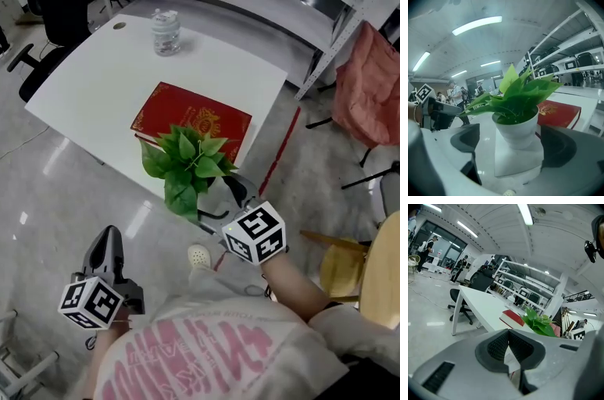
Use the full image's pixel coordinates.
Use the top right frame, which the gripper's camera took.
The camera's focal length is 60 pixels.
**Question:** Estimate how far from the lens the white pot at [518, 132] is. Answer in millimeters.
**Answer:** 95 millimeters

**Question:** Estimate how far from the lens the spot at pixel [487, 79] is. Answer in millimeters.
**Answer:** 4865 millimeters

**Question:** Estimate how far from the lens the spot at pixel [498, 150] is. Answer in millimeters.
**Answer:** 134 millimeters

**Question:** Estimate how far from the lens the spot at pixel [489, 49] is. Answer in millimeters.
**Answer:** 2152 millimeters

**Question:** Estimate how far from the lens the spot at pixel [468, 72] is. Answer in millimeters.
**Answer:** 3884 millimeters

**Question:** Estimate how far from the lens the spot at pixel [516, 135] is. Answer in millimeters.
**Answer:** 99 millimeters

